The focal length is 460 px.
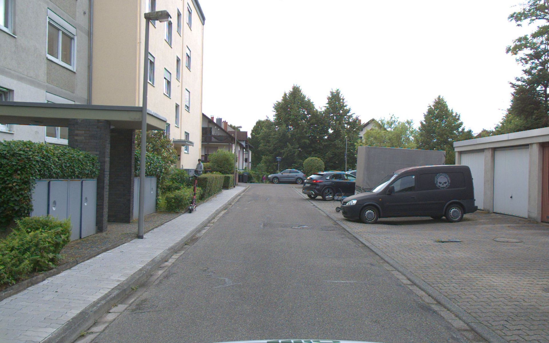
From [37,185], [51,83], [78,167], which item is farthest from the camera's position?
[51,83]

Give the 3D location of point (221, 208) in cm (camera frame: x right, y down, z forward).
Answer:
(-217, 144, 1733)

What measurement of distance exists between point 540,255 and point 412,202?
20.5ft

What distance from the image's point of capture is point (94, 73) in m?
19.6

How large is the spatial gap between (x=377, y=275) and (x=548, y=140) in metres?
9.42

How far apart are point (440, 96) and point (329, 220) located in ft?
154

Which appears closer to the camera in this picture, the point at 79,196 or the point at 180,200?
the point at 79,196

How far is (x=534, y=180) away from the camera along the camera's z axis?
14.0 metres

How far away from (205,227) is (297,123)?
4264cm

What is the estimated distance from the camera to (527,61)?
24.6 meters

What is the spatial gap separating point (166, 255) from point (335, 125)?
48492mm

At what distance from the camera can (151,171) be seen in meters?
13.3

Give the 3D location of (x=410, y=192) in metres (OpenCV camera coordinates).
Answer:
(4.13, 0.72, 14.53)

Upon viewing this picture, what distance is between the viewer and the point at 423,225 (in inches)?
543

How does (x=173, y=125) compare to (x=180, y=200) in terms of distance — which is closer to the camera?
(x=180, y=200)

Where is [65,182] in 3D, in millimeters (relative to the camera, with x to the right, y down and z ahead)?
(-3710, 221, 8014)

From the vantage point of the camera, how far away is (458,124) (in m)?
55.5

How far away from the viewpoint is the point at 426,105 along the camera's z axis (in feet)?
189

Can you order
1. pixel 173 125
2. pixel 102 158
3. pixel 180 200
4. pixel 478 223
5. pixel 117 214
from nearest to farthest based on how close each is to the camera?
pixel 102 158 < pixel 117 214 < pixel 478 223 < pixel 180 200 < pixel 173 125

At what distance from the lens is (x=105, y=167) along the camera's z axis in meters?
9.67

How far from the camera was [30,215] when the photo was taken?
22.6 ft

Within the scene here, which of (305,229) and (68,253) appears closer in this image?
(68,253)

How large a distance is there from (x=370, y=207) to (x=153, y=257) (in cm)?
842
